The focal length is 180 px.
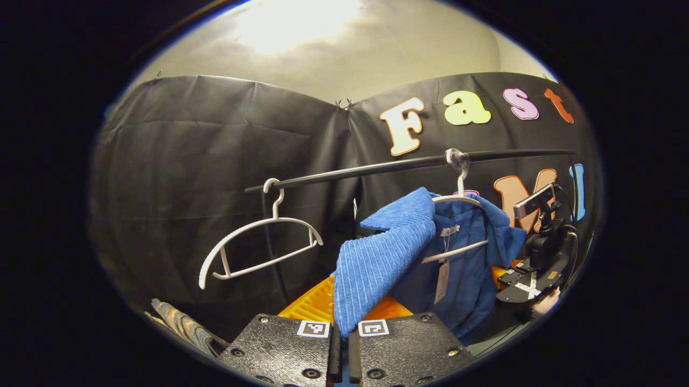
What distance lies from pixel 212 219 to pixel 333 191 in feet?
1.949

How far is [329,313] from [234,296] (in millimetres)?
610

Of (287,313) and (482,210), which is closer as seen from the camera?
(287,313)

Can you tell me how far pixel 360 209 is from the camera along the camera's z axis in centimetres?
96.8

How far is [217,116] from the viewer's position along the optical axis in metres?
0.442

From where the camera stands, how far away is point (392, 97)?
34.59 inches

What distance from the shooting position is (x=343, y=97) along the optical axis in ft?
4.058

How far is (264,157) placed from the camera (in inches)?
23.25

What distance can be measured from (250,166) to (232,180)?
91 mm

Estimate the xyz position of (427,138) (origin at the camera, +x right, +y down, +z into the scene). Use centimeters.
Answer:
(39.8, -30.4, 72.2)

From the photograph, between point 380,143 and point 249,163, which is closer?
point 249,163

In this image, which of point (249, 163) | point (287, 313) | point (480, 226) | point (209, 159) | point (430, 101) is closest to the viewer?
point (287, 313)

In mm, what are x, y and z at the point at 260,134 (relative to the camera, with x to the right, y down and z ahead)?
(-332, -269, 586)

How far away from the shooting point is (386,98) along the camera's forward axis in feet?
2.981

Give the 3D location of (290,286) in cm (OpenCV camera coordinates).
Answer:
(-22.2, 43.2, 59.2)

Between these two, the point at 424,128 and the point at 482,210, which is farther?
the point at 424,128

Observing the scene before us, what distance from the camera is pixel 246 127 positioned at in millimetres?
538

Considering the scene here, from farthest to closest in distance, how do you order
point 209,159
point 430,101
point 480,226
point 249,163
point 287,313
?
point 430,101, point 249,163, point 209,159, point 480,226, point 287,313

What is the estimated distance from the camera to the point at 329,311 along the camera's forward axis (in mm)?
80

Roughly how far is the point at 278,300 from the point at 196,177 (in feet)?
1.960

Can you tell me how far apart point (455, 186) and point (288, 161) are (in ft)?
2.365

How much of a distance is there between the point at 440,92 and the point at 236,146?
3.292ft

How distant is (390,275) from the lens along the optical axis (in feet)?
0.321
